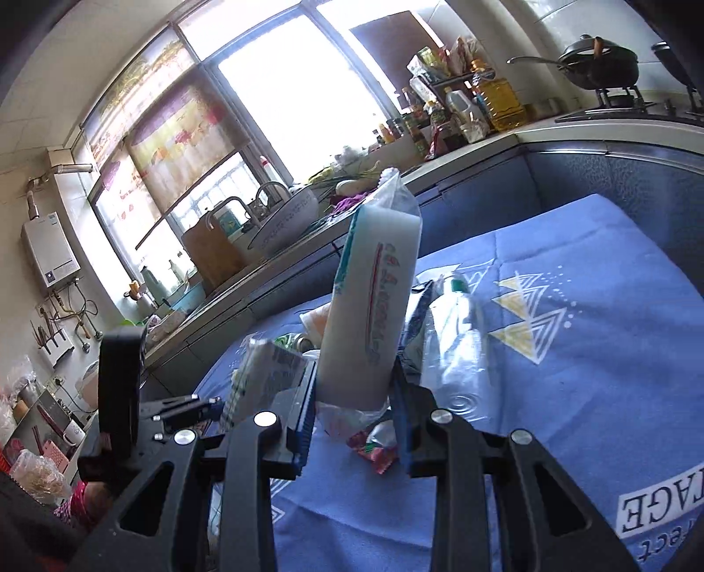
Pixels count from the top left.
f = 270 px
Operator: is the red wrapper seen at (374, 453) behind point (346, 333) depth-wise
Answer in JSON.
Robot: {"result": true}
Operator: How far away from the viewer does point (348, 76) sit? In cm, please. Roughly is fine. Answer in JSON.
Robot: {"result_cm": 110}
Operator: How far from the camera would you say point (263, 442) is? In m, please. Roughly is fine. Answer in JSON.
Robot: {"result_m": 0.07}
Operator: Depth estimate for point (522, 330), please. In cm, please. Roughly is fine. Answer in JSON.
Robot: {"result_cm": 25}
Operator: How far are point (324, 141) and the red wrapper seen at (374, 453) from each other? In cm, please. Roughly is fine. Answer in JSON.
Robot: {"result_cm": 144}
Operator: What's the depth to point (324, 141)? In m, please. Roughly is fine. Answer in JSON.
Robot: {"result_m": 1.26}
